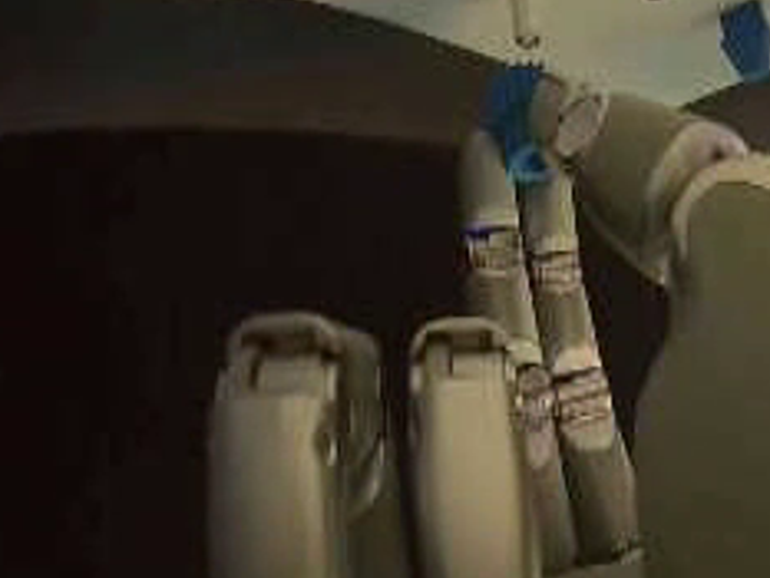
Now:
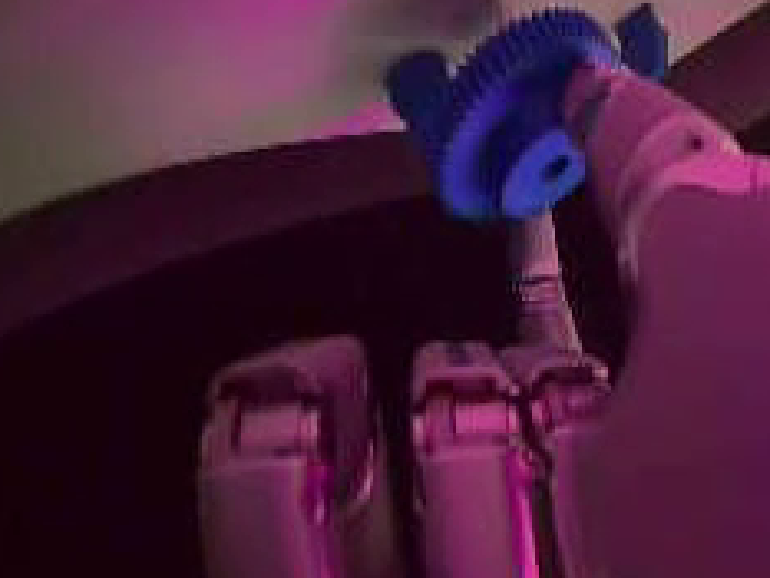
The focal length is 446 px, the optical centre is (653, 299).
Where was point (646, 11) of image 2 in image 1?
[753, 7]
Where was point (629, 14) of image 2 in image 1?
[737, 6]
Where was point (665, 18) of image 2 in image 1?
out of view
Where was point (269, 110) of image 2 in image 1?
out of view
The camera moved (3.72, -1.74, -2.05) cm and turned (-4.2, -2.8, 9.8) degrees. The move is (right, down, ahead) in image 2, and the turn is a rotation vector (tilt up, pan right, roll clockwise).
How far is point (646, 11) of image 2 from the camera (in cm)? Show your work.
Match in image 1: (753, 7)
Lens distortion: too large to triangulate
Depth by eye ≈ 18.2 cm
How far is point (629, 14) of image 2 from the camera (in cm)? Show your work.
Match in image 1: (737, 6)
Lens distortion: too large to triangulate
Depth by eye ≈ 18.3 cm
